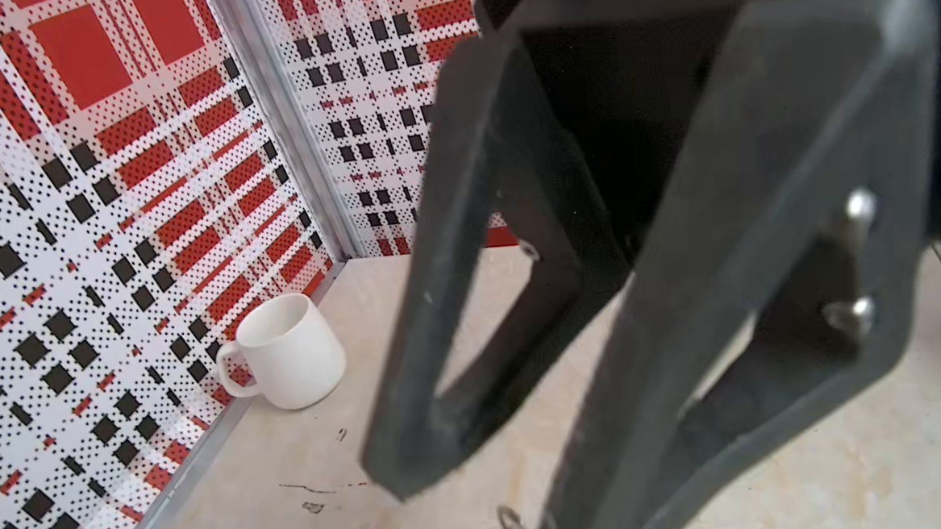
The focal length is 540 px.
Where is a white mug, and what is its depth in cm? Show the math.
Location: (285, 341)
Endpoints: (250, 313), (307, 405)
Size in the image = √((307 - 250)² + (405 - 313)²) = 108 px
True size ≈ 11.2 cm
Distance = focal length × true size / size in the image = 540 × 11.2 / 108 = 56.0 cm
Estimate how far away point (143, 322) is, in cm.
57.7
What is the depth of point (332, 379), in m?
0.596
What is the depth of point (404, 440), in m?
0.095
